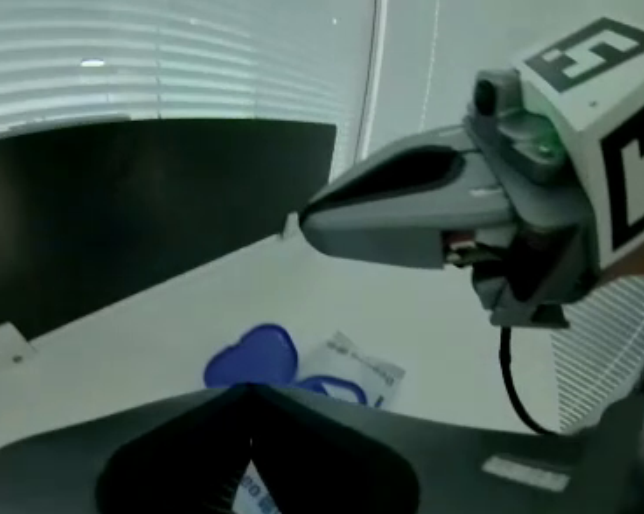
Please determine how far apart the surface at (448, 413) and the surface at (350, 104) are. (in cm) Digits only. 71.3
Please determine how far apart the surface at (378, 158) and the surface at (210, 376) are. (in cm) Digits only. 25.4
Please determine how far apart the surface at (42, 51) and the surface at (72, 84) are. (in cm) Digits only. 4.7
If you measured from the camera, would the surface at (350, 104) or the surface at (448, 413) be closer? surface at (448, 413)
Report the depth value at the surface at (72, 84). (in cm) Digits only. 15.9
Which one is more in the foreground, the surface at (378, 158) or the surface at (210, 376)? surface at (378, 158)
